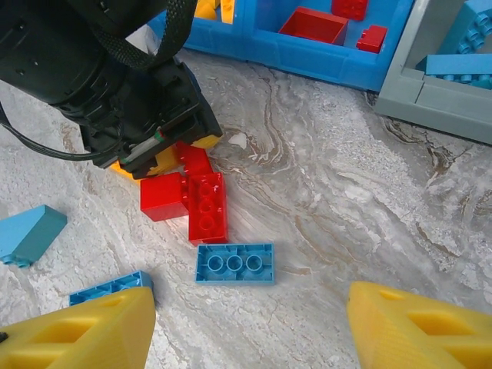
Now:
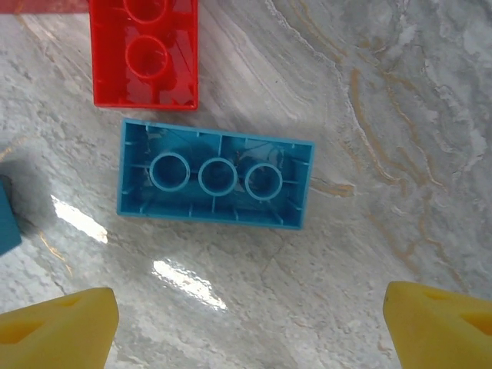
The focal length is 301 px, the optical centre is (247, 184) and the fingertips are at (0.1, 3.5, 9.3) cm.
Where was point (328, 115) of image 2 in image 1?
[288, 236]
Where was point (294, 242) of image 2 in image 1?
[283, 303]
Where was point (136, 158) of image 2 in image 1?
[203, 262]
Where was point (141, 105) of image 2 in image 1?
[205, 239]
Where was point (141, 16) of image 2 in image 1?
[204, 210]
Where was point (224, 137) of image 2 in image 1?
[237, 248]
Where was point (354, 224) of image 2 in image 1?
[315, 290]
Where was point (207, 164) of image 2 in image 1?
[230, 257]
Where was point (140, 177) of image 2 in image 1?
[204, 270]
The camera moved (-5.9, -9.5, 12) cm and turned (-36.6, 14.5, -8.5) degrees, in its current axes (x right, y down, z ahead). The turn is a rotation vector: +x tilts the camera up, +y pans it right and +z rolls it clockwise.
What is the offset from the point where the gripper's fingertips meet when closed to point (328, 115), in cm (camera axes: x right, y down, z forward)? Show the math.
In image 1: (288, 236)
Lens distortion: small
With the camera's turn undone = (288, 236) rotated by (36.6, -14.5, 8.5) degrees = (216, 32)
Shift in x = 216 - 328 = -112 px
Pixels from centre = 216 - 247 = -31 px
Depth = (focal length * move right - pixels from centre * move ahead) / shift = (301 * (-5.9) - (-31) * 12) / (-112) = (-1775.9 - (-372)) / (-112) = -1403.9 / (-112) = 12.5 cm
Right of the camera = (x - centre x) * depth / focal length = (328 - 247) * 12.5 / 301 = 3.4 cm
Down from the camera = (y - centre y) * depth / focal length = (115 - 184) * 12.5 / 301 = -2.9 cm
Offset = (right, down, depth) - fingertips = (3.4, -2.9, 12.5) - (0.1, 3.5, 9.3) = (3.3, -6.4, 3.2) cm
Between the fingers? no
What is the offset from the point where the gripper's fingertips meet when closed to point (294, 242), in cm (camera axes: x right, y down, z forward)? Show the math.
In image 1: (283, 303)
Lens distortion: small
With the camera's turn undone = (283, 303) rotated by (36.6, -14.5, 8.5) degrees = (201, 101)
Shift in y = 101 - 242 = -141 px
Pixels from centre = 101 - 184 = -83 px
Depth = (focal length * move down - pixels from centre * move ahead) / shift = (301 * (-9.5) - (-83) * 12) / (-141) = (-2859.5 - (-996)) / (-141) = -1863.5 / (-141) = 13.2 cm
Right of the camera = (x - centre x) * depth / focal length = (294 - 247) * 13.2 / 301 = 2.1 cm
Down from the camera = (y - centre y) * depth / focal length = (242 - 184) * 13.2 / 301 = 2.5 cm
Offset = (right, down, depth) - fingertips = (2.1, 2.5, 13.2) - (0.1, 3.5, 9.3) = (2.0, -1.0, 3.9) cm
Between the fingers? no
